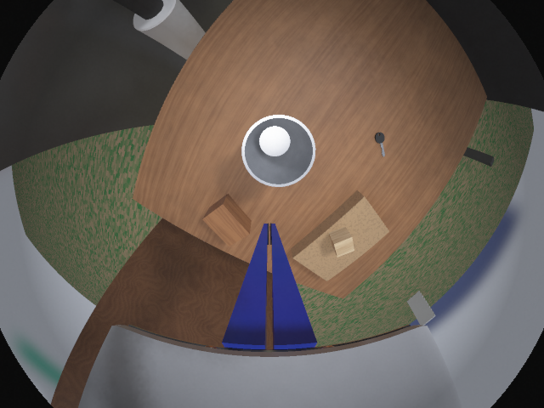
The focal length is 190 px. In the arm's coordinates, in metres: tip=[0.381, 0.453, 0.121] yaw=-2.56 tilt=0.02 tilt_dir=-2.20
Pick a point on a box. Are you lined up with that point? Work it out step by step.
Box: pixel (320, 241)
Going straight down, the gripper lands at: (267, 169)
Error right in the picture ≈ 0.094 m
Error up in the picture ≈ -0.125 m
Picture right, in the arm's axes = (cos(yaw), sin(yaw)) = (cos(-2.56), sin(-2.56)) = (-0.836, -0.549)
Picture up, in the arm's axes = (-sin(yaw), cos(yaw)) = (0.549, -0.836)
Move = error right · picture right + error up · picture up = 0.094 · (-0.836, -0.549) + (-0.125) · (0.549, -0.836) = (-0.147, 0.053) m
New position = tip + move = (0.381, 0.453) + (-0.147, 0.053) = (0.234, 0.506) m
Length of the move = √((-0.147)² + 0.053²) = 0.156 m
Lined up (within 0.02 m)? 0.156 ≥ 0.02, so no
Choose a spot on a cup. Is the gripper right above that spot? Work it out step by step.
Cup: pixel (278, 150)
Going straight down, the gripper lands at: (267, 169)
Error right in the picture ≈ 0.016 m
Error up in the picture ≈ 0.030 m
Picture right, in the arm's axes = (cos(yaw), sin(yaw)) = (cos(-2.56), sin(-2.56)) = (-0.836, -0.549)
Picture up, in the arm's axes = (-sin(yaw), cos(yaw)) = (0.549, -0.836)
Move = error right · picture right + error up · picture up = 0.016 · (-0.836, -0.549) + 0.030 · (0.549, -0.836) = (0.003, -0.034) m
New position = tip + move = (0.381, 0.453) + (0.003, -0.034) = (0.384, 0.419) m
Length of the move = √(0.003² + (-0.034)²) = 0.034 m
Lined up (within 0.02 m)? 0.034 ≥ 0.02, so no
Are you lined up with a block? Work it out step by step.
Block: pixel (228, 220)
Going straight down, the gripper lands at: (267, 169)
Error right in the picture ≈ -0.063 m
Error up in the picture ≈ -0.071 m
Picture right, in the arm's axes = (cos(yaw), sin(yaw)) = (cos(-2.56), sin(-2.56)) = (-0.836, -0.549)
Picture up, in the arm's axes = (-sin(yaw), cos(yaw)) = (0.549, -0.836)
Move = error right · picture right + error up · picture up = -0.063 · (-0.836, -0.549) + (-0.071) · (0.549, -0.836) = (0.014, 0.094) m
New position = tip + move = (0.381, 0.453) + (0.014, 0.094) = (0.395, 0.547) m
Length of the move = √(0.014² + 0.094²) = 0.095 m
Lined up (within 0.02 m)? 0.095 ≥ 0.02, so no
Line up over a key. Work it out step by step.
Key: pixel (380, 141)
Going straight down, the gripper lands at: (267, 169)
Error right in the picture ≈ 0.195 m
Error up in the picture ≈ 0.058 m
Picture right, in the arm's axes = (cos(yaw), sin(yaw)) = (cos(-2.56), sin(-2.56)) = (-0.836, -0.549)
Picture up, in the arm's axes = (-sin(yaw), cos(yaw)) = (0.549, -0.836)
Move = error right · picture right + error up · picture up = 0.195 · (-0.836, -0.549) + 0.058 · (0.549, -0.836) = (-0.131, -0.156) m
New position = tip + move = (0.381, 0.453) + (-0.131, -0.156) = (0.250, 0.297) m
Length of the move = √((-0.131)² + (-0.156)²) = 0.204 m
Lined up to begin with (within 0.02 m)? 0.204 ≥ 0.02, so no
